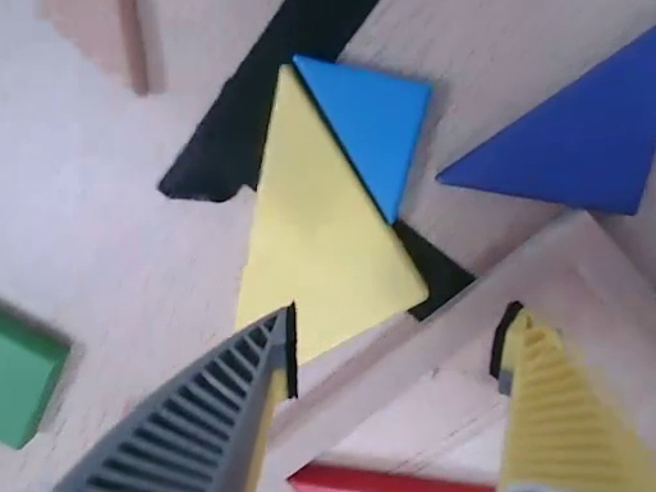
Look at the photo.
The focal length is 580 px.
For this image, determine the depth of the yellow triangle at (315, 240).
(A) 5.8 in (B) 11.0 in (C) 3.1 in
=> A
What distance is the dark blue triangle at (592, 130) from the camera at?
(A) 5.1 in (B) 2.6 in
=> A
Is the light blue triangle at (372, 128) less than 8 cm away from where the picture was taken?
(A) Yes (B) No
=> B
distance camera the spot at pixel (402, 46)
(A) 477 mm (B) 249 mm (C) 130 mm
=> C
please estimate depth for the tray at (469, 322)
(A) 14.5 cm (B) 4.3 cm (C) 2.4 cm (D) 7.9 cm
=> A
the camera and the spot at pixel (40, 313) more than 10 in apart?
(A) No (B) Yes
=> A
